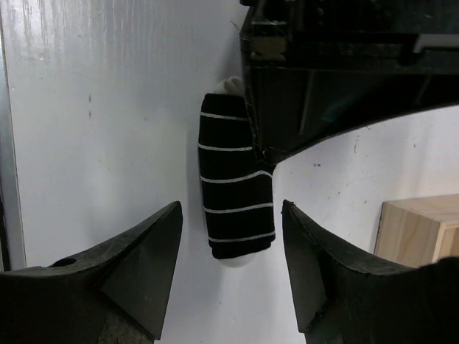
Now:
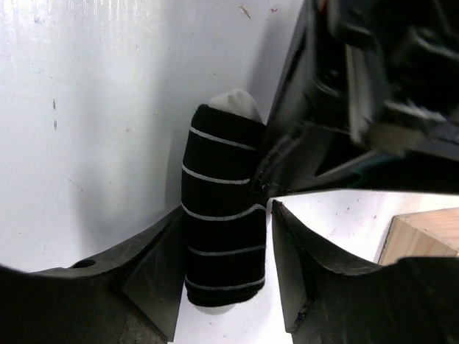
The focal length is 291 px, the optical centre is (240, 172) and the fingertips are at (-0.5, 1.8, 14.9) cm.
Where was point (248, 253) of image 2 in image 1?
[257, 209]
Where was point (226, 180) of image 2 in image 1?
[232, 148]
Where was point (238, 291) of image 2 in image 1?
[252, 242]
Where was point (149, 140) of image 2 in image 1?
[164, 127]
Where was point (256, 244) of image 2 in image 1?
[264, 202]
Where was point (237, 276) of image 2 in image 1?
[250, 229]
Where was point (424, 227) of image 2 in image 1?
[410, 208]
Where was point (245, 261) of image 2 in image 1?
[255, 216]
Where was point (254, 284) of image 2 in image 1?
[265, 236]
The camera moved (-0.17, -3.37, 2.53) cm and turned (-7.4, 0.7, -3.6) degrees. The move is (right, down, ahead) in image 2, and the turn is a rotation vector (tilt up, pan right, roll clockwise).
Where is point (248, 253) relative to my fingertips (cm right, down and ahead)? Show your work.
Same point in image 1: (257, 209)
Lens distortion: small
Without the rotation = (257, 209) rotated by (7.4, -0.7, 3.6) degrees = (252, 172)
Disparity in y = 172 - 253 = -81 px
Pixels from centre = 172 - 172 = 0 px
Depth = (focal length × move down - pixels from centre × move ahead) / disparity = (291 × (-3.37) - 0 × 2.53) / (-81) = (-980.67 - 0) / (-81) = -980.67 / (-81) = 12.1 cm
Right of the camera = (x - centre x) × depth / focal length = (248 - 240) × 12.1 / 291 = 0.3 cm
Down from the camera = (y - centre y) × depth / focal length = (253 - 172) × 12.1 / 291 = 3.4 cm
Offset = (right, down, depth) - fingertips = (0.3, 3.4, 12.1) - (-0.5, 1.8, 14.9) = (0.8, 1.6, -2.8) cm
Between the fingers? maybe
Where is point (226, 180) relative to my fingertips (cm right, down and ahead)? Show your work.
Same point in image 1: (232, 148)
Lens distortion: small
Without the rotation = (232, 148) rotated by (7.4, -0.7, 3.6) degrees = (231, 109)
Disparity in y = 109 - 180 = -71 px
Pixels from centre = 109 - 172 = -63 px
Depth = (focal length × move down - pixels from centre × move ahead) / disparity = (291 × (-3.37) - (-63) × 2.53) / (-71) = (-980.67 - (-159.39)) / (-71) = -821.28 / (-71) = 11.6 cm
Right of the camera = (x - centre x) × depth / focal length = (226 - 240) × 11.6 / 291 = -0.6 cm
Down from the camera = (y - centre y) × depth / focal length = (180 - 172) × 11.6 / 291 = 0.3 cm
Offset = (right, down, depth) - fingertips = (-0.6, 0.3, 11.6) - (-0.5, 1.8, 14.9) = (-0.1, -1.5, -3.3) cm
Between the fingers? no
